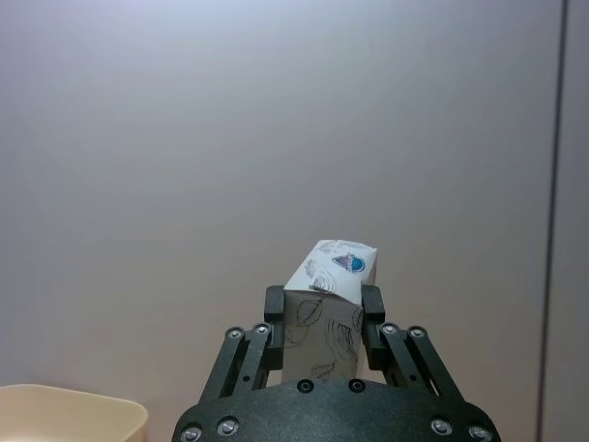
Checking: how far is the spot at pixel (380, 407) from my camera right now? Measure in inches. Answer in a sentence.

I'd estimate 4.4 inches.

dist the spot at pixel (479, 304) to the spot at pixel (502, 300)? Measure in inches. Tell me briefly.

Somewhere around 0.9 inches.

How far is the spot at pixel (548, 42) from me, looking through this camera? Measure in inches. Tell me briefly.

15.1 inches or so.

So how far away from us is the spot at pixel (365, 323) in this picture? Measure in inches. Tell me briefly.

6.2 inches, roughly.

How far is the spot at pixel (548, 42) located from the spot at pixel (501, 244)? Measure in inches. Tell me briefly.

Looks like 8.4 inches.

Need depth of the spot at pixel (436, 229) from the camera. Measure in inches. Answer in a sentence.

That's 16.2 inches.

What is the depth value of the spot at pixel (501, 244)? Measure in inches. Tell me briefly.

Approximately 15.5 inches.

